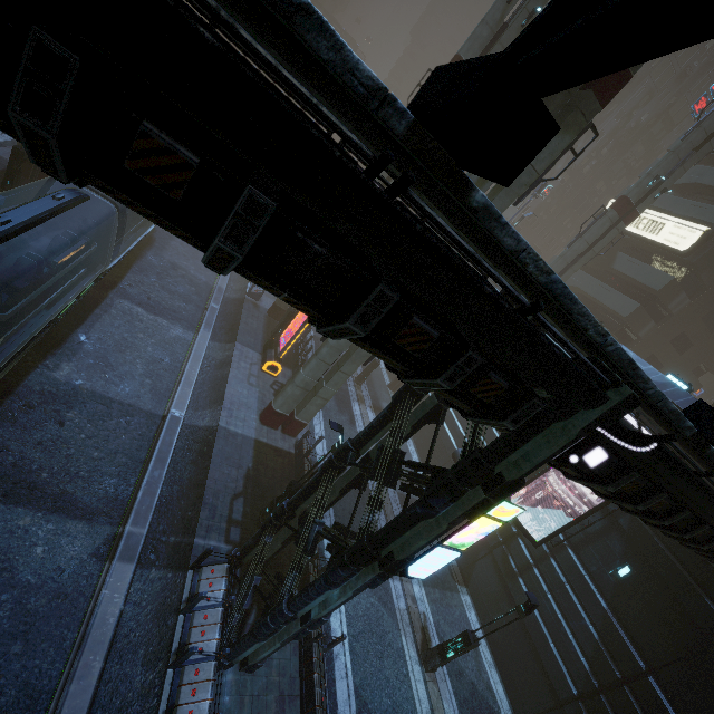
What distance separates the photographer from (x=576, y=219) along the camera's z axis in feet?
177

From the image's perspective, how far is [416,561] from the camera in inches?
314

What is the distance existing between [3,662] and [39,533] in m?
2.95

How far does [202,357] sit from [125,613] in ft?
37.7

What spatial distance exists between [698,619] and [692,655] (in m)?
1.27

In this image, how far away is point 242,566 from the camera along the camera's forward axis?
12.1 metres

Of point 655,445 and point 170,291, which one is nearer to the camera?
point 655,445

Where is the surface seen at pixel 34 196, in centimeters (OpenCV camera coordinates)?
(-1691, -838, 1869)

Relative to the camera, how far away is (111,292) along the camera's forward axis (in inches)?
746

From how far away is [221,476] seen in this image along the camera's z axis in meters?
14.1

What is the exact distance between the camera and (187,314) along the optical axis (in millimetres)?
22016

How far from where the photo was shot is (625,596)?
14102mm

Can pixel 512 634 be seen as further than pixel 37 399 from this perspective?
Yes

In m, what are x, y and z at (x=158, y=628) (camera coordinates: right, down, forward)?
(-5.50, 7.54, 9.91)

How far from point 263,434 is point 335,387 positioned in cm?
416

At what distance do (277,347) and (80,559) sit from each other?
1311 cm

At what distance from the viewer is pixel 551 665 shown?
1473cm

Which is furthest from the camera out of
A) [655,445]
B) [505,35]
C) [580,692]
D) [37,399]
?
[505,35]

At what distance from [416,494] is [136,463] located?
10989 mm

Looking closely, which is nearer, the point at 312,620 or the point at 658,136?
the point at 312,620

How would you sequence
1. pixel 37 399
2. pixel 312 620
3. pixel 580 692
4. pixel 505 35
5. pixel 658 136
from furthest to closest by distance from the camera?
pixel 658 136 > pixel 505 35 > pixel 580 692 > pixel 37 399 > pixel 312 620

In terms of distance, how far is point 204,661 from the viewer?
9.10 metres

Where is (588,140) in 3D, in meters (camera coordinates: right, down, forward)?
(30.98, -29.04, 47.78)
